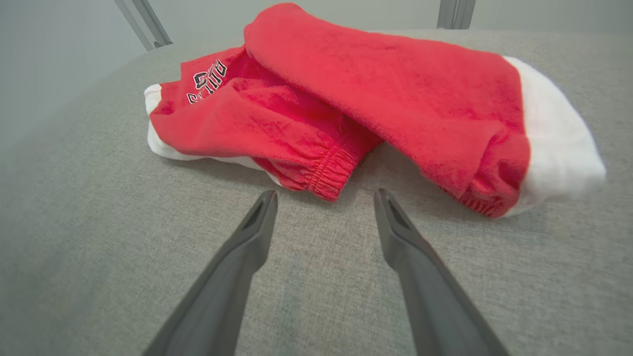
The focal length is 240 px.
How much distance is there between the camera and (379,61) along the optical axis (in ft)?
0.466

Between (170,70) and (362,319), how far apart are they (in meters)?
0.408

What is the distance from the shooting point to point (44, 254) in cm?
19.2

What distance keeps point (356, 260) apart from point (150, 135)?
200mm

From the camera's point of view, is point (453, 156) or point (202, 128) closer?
point (453, 156)

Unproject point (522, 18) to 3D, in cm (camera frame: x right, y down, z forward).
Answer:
(44.7, -34.3, 50.2)

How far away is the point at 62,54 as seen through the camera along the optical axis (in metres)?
0.638

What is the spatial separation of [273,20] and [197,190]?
0.482 feet

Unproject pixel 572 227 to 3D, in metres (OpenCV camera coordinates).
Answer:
(0.132, 0.026, 0.119)

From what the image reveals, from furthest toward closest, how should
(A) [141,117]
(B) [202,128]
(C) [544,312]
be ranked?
(A) [141,117] → (B) [202,128] → (C) [544,312]

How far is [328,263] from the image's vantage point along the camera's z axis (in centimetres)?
13.4

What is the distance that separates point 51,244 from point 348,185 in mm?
254

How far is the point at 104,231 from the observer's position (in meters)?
0.187

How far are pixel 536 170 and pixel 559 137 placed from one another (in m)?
0.020

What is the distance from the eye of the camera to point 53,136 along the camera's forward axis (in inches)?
12.21

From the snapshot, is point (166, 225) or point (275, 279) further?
point (166, 225)

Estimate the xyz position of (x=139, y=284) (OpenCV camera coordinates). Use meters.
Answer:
(-0.115, 0.070, 0.155)

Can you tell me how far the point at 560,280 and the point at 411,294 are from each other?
95 mm

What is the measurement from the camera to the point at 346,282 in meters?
0.127

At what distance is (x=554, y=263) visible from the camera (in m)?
0.112

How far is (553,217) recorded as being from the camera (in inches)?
4.87

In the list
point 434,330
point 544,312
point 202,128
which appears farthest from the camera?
point 202,128
